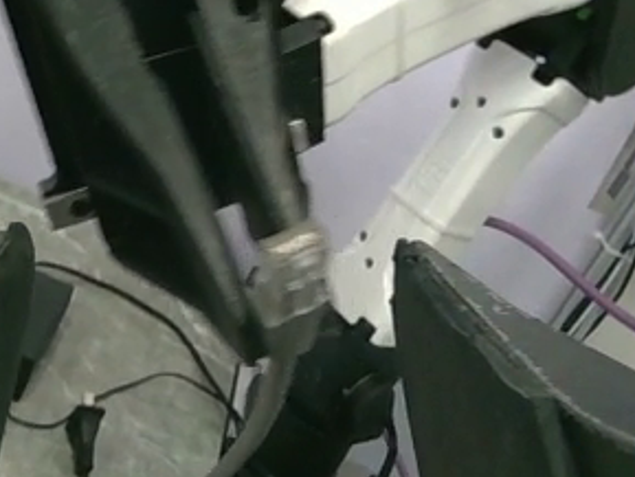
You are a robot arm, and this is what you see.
Point (455, 207) vs point (42, 82), which is nearer the lens? -> Point (42, 82)
Find how much deeper point (587, 251) is than point (497, 84) in this image. A rough figure will do. -> 350 millimeters
Does point (234, 346) or point (238, 385) sit farther from the camera? -> Point (238, 385)
At what distance from the camera does point (7, 449) appear? A rough figure will do. -> 535 millimeters
How far apart are point (238, 385) and point (42, 82) in real space, point to point? A rough figure will do. -> 503 millimeters
